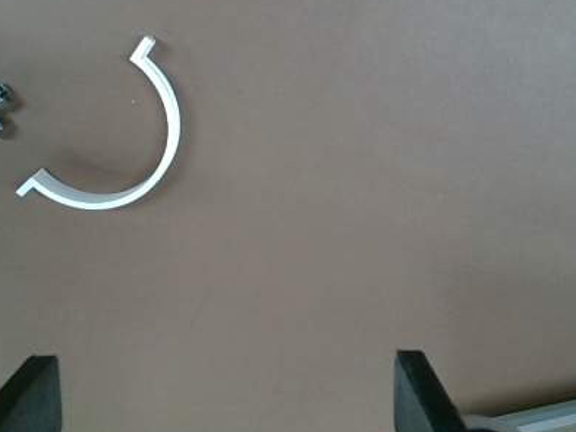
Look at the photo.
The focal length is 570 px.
Q: lateral offset of the white curved strip near (44, 182) from the end effector's fingertips.
A. right 7.8 in
B. left 7.8 in
B.
What forward distance along the tool axis separates the fingertips from the white curved strip near (44, 182)?
A. 3.7 in
B. 7.4 in
C. 14.7 in
D. 29.1 in
C.
